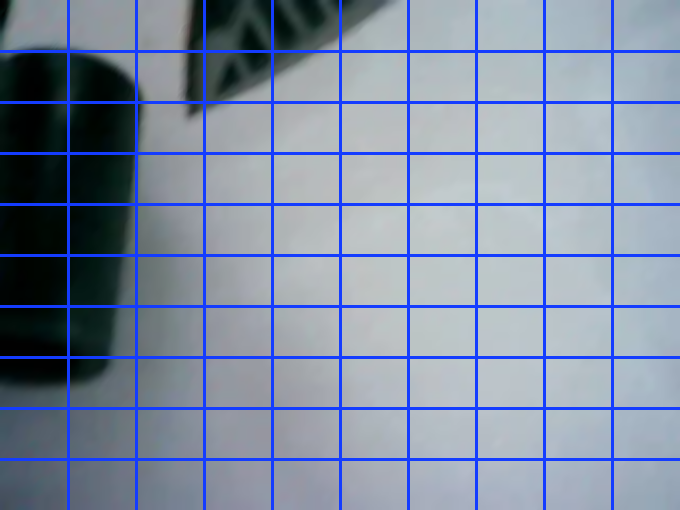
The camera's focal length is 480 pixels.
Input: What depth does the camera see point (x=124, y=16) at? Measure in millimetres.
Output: 140 mm
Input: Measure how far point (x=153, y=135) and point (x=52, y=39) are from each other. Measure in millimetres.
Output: 38 mm
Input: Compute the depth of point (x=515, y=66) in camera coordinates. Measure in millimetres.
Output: 145 mm
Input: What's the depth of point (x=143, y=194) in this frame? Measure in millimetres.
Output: 160 mm
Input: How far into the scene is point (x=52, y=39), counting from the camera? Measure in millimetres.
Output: 143 mm
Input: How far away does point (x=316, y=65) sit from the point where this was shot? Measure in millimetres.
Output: 144 mm
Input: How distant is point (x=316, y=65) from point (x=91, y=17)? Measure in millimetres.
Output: 66 mm
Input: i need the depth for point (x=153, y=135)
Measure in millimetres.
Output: 152 mm
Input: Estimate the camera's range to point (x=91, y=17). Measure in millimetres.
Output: 140 mm
